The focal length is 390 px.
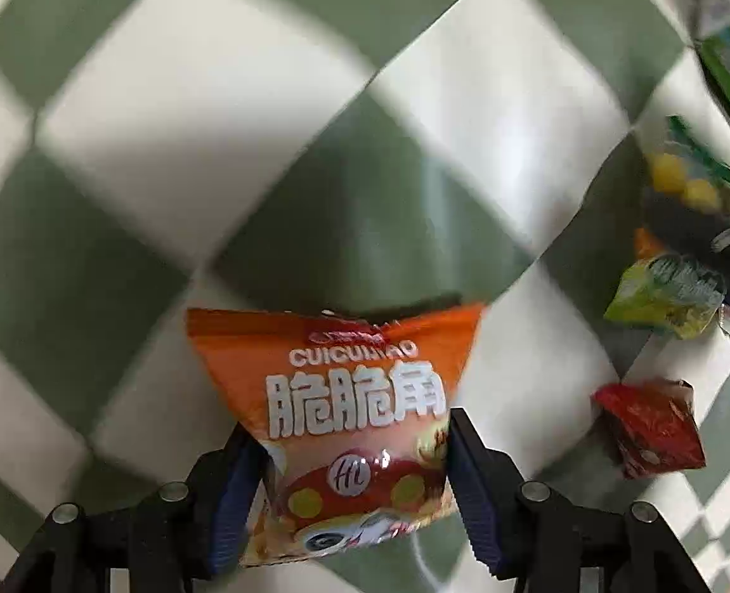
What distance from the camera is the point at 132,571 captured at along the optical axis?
4.5 cm

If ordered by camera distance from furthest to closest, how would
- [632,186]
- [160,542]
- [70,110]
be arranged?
[632,186] → [70,110] → [160,542]

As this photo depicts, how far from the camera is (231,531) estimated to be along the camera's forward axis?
70 millimetres

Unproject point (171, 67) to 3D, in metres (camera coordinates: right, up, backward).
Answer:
(-0.057, 0.069, -0.091)

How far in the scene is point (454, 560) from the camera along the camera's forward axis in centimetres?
14.1

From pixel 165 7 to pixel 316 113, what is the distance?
67 millimetres

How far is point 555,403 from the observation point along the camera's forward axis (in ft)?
0.42

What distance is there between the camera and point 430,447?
9.2 cm

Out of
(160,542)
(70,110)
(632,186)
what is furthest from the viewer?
(632,186)

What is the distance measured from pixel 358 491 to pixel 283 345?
39 mm

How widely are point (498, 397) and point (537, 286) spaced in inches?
1.55

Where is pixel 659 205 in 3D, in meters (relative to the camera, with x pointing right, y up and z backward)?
(0.089, 0.028, -0.090)

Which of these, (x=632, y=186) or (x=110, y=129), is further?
(x=632, y=186)

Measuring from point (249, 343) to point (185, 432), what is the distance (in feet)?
0.15

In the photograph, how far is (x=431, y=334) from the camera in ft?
0.33

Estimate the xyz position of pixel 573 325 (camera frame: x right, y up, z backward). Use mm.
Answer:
(74, -10, -123)

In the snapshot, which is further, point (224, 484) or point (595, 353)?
point (595, 353)

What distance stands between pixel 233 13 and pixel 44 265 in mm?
98

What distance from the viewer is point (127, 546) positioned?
55 mm

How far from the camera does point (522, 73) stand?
4.06 inches

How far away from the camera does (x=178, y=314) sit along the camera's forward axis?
10.3 cm

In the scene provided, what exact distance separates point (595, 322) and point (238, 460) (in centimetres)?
12.6

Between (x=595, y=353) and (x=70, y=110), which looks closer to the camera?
(x=70, y=110)
